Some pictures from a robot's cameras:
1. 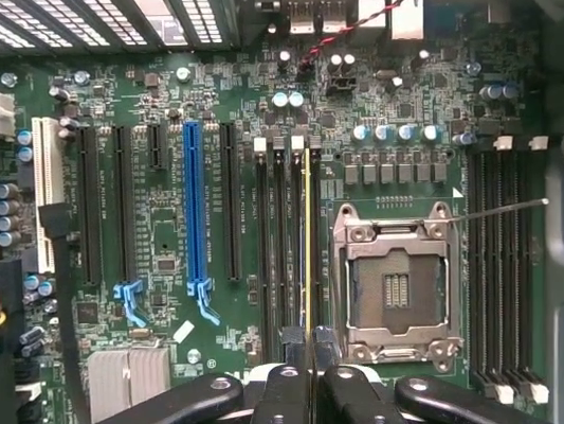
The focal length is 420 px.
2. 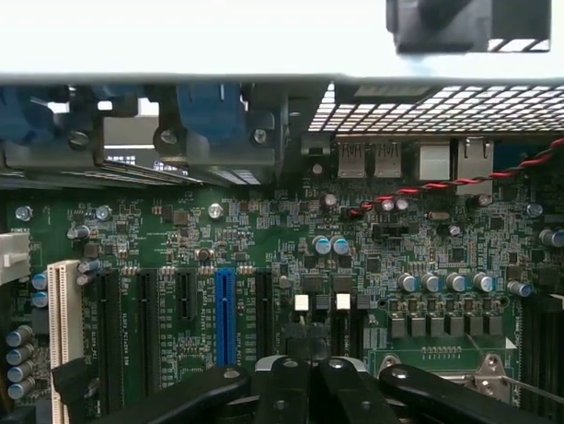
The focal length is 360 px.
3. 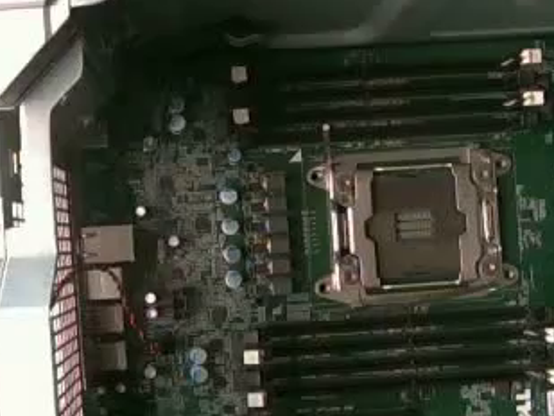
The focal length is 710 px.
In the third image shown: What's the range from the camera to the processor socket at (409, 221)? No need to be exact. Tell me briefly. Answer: From the lens, the processor socket at (409, 221) is about 0.36m away.
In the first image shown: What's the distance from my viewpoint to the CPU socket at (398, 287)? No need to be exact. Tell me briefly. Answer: The CPU socket at (398, 287) appears at a camera distance of 0.25m.
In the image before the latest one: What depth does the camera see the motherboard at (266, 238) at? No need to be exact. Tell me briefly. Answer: The z-distance from the camera to the motherboard at (266, 238) is 0.19m.
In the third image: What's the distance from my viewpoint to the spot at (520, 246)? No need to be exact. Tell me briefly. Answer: The camera sees the spot at (520, 246) at a depth of 0.37m.
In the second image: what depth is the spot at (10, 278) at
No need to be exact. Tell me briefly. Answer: The spot at (10, 278) lies at roughly 0.17m from the camera.
